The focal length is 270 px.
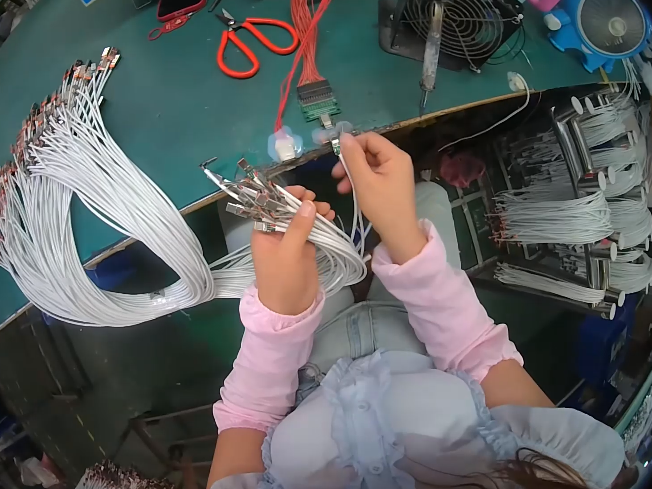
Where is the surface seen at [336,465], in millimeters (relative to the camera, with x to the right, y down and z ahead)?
(14, 185, 175)

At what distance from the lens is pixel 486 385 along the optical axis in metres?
0.213

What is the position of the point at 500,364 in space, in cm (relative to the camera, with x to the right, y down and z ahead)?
(18.8, 12.5, 22.7)

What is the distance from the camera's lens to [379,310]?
0.414 m

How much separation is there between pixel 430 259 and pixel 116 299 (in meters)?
0.398

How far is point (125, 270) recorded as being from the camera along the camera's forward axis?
94.0 centimetres

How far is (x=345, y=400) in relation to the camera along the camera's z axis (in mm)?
228

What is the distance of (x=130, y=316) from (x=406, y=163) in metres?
0.407

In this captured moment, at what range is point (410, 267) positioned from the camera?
0.250m

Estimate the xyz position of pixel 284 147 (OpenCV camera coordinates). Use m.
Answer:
(-0.038, -0.093, 0.248)

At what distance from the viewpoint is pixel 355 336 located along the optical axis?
36.1 cm

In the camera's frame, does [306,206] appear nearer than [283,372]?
Yes

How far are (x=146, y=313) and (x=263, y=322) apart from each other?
0.779ft

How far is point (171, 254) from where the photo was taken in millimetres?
265

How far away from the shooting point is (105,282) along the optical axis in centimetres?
84.9

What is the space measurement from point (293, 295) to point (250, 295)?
0.169ft

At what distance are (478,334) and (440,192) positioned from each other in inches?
16.29

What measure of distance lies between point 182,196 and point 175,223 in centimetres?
3.0

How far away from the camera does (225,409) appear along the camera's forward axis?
0.892 ft
